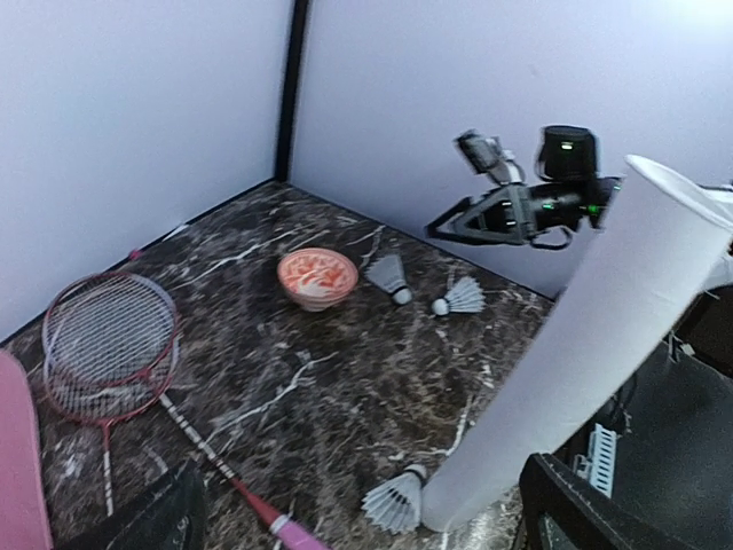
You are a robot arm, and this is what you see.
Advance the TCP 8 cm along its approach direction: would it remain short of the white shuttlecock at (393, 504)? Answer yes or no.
yes
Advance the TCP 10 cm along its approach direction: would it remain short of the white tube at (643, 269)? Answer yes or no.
no
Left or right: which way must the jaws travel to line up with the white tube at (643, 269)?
right
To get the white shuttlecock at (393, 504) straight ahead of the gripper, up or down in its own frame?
down
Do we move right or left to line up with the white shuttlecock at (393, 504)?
right
